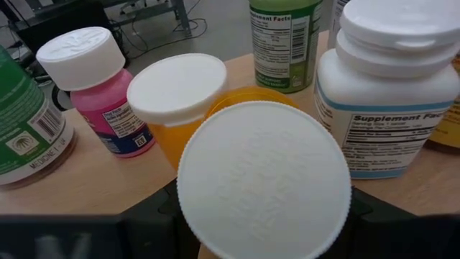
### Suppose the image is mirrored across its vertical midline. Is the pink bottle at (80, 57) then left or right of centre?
right

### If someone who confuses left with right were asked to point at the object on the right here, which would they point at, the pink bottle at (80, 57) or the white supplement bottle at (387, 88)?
the pink bottle

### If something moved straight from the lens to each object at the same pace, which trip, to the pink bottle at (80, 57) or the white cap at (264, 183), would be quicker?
the white cap

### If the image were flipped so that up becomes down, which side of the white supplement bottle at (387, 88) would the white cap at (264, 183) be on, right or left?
left

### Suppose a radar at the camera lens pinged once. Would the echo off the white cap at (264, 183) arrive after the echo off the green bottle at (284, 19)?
no

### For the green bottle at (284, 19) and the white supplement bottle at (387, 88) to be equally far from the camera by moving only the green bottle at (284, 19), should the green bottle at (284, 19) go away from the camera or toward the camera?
toward the camera

